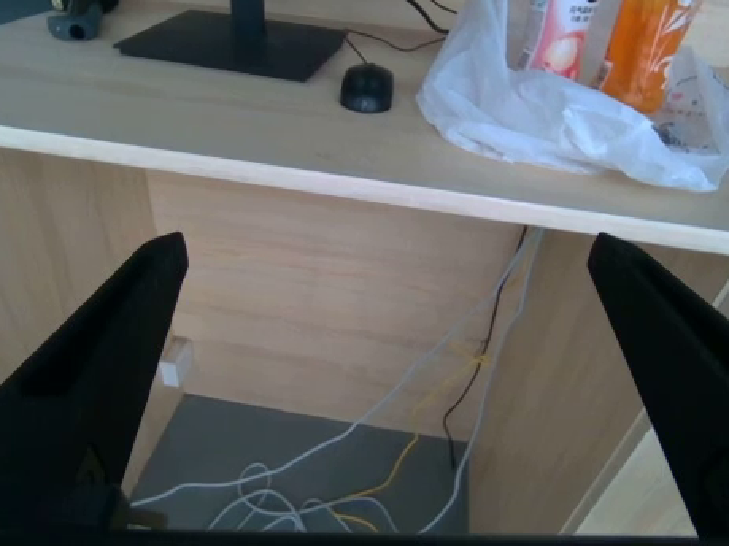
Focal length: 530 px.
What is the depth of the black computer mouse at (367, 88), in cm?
52.0
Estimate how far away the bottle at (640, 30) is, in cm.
47.5
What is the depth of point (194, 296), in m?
1.165
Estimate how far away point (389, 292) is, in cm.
109.1
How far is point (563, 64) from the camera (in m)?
0.497
